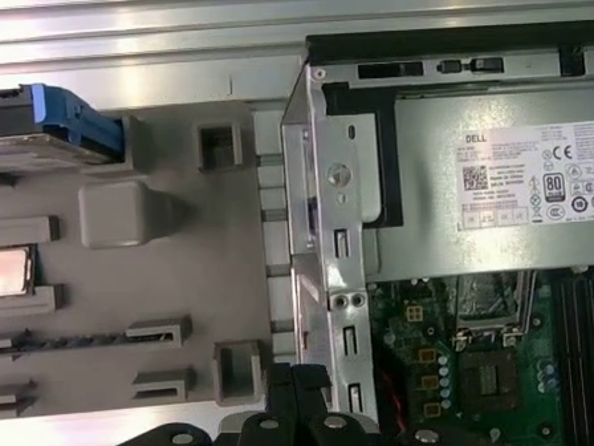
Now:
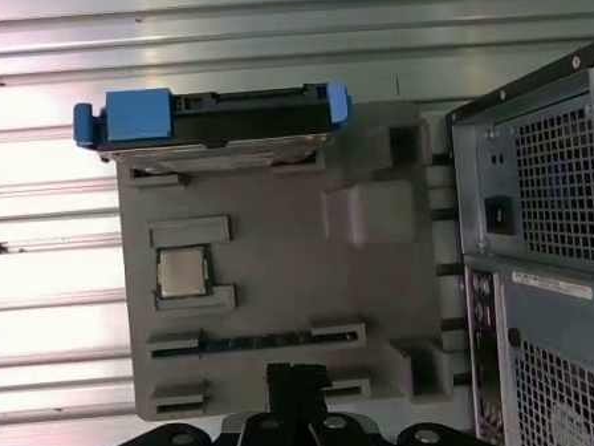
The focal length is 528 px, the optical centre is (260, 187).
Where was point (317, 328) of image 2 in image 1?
[133, 329]
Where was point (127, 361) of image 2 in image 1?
out of view
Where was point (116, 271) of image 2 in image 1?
out of view
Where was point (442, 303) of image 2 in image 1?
[272, 304]
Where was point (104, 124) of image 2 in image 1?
out of view
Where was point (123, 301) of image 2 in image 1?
out of view
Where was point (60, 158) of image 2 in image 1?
out of view
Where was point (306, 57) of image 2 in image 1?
[139, 57]
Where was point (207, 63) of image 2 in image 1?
[40, 63]
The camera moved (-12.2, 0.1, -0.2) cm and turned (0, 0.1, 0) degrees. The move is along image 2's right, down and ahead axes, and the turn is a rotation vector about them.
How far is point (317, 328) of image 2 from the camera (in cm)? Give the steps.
Match in image 1: (133, 329)
Lens distortion: small
Corrected for the turn = (133, 329) rotated by (0, -0.1, 0) degrees = (132, 329)
Parallax in x = 132 - 317 = -185 px
Pixels from centre = 132 - 260 = -128 px
Depth = (focal length · move right - pixels from centre · move ahead) / parallax = (528 · (-12.2) - (-128) · (-0.2)) / (-185) = (-6441.6 - 25.6) / (-185) = -6467.2 / (-185) = 35.0 cm
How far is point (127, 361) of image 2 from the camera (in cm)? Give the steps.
Match in image 1: out of view, so can't triangulate
Estimated depth ≈ 37.0 cm
